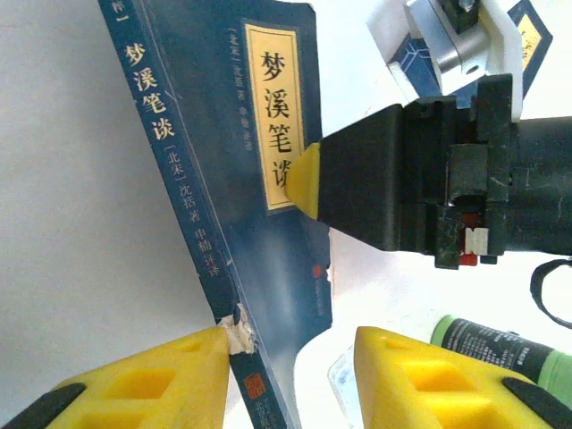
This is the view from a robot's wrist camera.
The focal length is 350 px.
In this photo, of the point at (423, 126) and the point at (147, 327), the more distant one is the point at (147, 327).
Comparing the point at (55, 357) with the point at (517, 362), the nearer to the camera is the point at (55, 357).
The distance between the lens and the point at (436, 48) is 15 cm.
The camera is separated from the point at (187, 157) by 9 cm.
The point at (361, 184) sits 14 cm from the camera.
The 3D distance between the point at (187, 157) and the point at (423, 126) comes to 9 cm.
